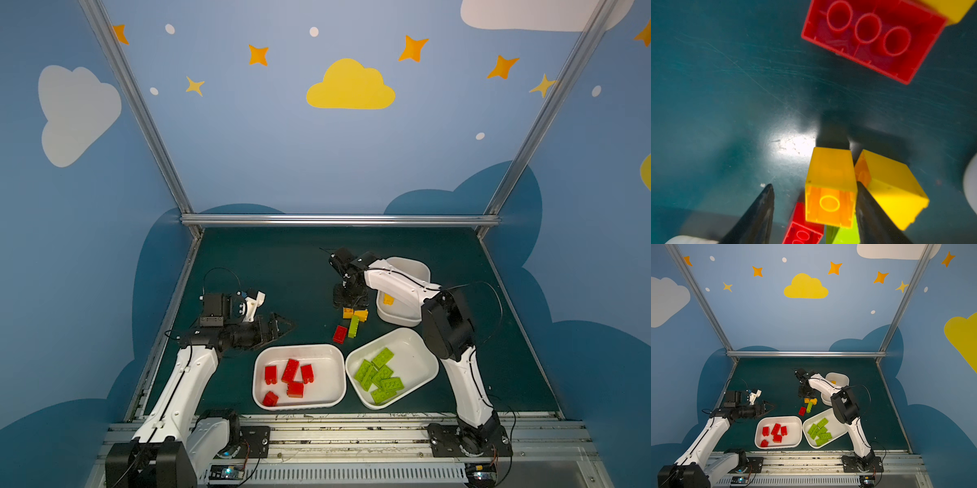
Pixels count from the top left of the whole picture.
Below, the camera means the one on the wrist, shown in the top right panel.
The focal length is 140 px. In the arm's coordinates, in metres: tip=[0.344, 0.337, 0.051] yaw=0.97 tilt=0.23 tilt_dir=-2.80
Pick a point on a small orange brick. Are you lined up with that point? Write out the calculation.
Small orange brick: pixel (830, 190)
Where the gripper would land: (809, 190)
Offset right in the image ≈ 0.014 m
Offset up in the image ≈ 0.008 m
Image right, in the arm's axes = (cos(yaw), sin(yaw)) = (cos(0.97), sin(0.97)) = (0.565, 0.825)
Image up, in the arm's axes = (-sin(yaw), cos(yaw)) = (-0.825, 0.565)
Move = offset right × image right + offset up × image up = 0.014 × (0.565, 0.825) + 0.008 × (-0.825, 0.565) = (0.001, 0.016) m
New position = tip + move = (0.344, 0.337) + (0.001, 0.016) = (0.345, 0.353) m
Distance to move = √(0.001² + 0.016²) = 0.016 m
Lined up (within 0.02 m)? 0.016 < 0.02, so yes
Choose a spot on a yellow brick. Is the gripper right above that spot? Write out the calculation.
Yellow brick: pixel (892, 190)
Where the gripper would land: (809, 190)
Offset right in the image ≈ 0.053 m
Offset up in the image ≈ 0.006 m
Image right, in the arm's axes = (cos(yaw), sin(yaw)) = (cos(0.97), sin(0.97)) = (0.565, 0.825)
Image up, in the arm's axes = (-sin(yaw), cos(yaw)) = (-0.825, 0.565)
Move = offset right × image right + offset up × image up = 0.053 × (0.565, 0.825) + 0.006 × (-0.825, 0.565) = (0.025, 0.047) m
New position = tip + move = (0.344, 0.337) + (0.025, 0.047) = (0.369, 0.384) m
Distance to move = √(0.025² + 0.047²) = 0.053 m
Lined up (within 0.02 m)? 0.053 ≥ 0.02, so no
